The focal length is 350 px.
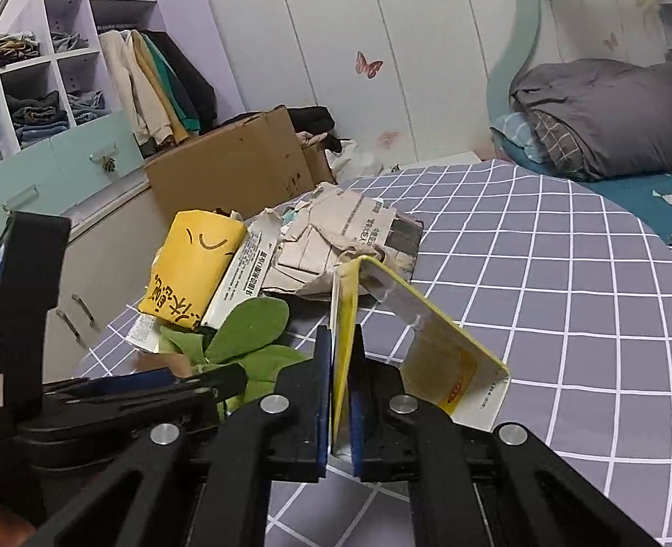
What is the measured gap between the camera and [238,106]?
4.883 feet

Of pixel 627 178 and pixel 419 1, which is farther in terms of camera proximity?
pixel 419 1

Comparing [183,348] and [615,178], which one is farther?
[615,178]

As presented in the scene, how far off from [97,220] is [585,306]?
111.2 cm

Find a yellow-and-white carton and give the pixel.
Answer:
(428, 341)

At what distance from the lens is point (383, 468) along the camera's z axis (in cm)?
6.8

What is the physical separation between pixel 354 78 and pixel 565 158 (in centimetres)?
98.2

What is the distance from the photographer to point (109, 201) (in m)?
1.01

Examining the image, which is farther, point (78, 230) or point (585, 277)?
point (78, 230)

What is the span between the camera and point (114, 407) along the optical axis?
0.10 metres

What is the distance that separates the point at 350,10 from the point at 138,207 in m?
1.19

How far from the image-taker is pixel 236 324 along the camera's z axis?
221 mm

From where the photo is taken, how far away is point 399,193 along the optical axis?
0.42 metres

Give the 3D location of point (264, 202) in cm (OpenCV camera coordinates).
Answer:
(-21.4, -21.0, 102.9)

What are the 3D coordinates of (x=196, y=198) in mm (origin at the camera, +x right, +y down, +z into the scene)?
(-450, -234, 1053)

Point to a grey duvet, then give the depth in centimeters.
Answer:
(623, 123), 69.0 centimeters

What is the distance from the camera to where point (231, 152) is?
945 millimetres

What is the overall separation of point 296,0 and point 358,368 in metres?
1.68

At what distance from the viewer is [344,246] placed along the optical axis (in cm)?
25.5
